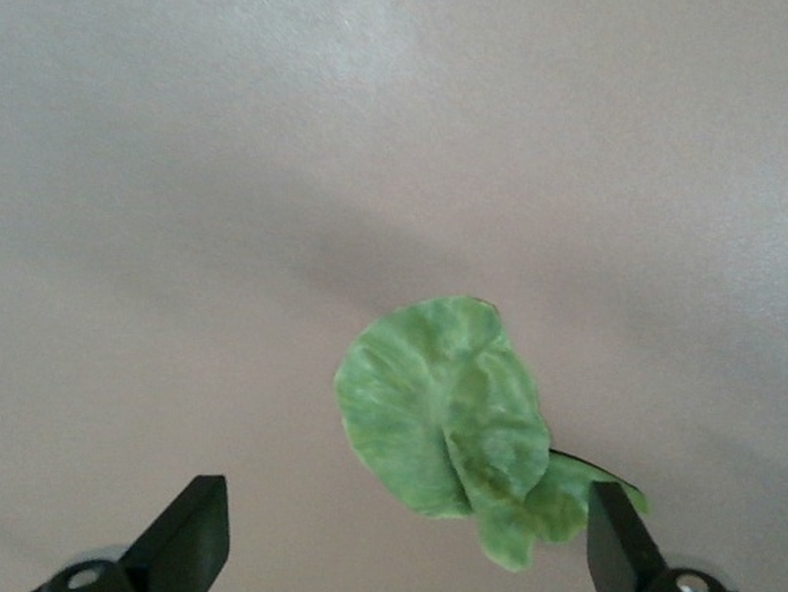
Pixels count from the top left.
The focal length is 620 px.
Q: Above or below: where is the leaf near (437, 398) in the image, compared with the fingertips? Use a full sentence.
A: The leaf near (437, 398) appears above the fingertips in the image.
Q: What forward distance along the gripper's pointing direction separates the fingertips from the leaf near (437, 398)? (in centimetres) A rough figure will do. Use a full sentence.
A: The forward distance from the fingertips along the gripper's axis to the leaf near (437, 398) is 10 cm.
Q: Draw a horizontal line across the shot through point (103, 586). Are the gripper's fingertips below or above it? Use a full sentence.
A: In the shot, the gripper's fingertips are above point (103, 586).
